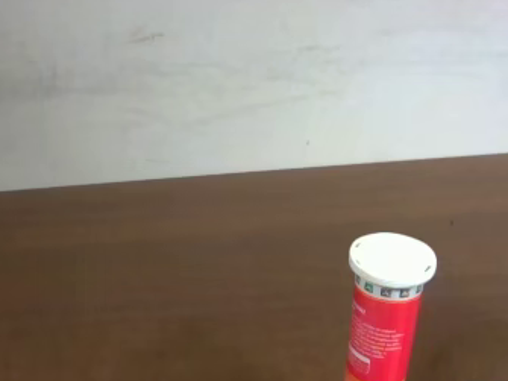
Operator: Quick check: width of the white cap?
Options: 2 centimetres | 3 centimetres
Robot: 3 centimetres
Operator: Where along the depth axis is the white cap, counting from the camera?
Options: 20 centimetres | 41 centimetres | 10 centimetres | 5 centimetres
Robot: 20 centimetres
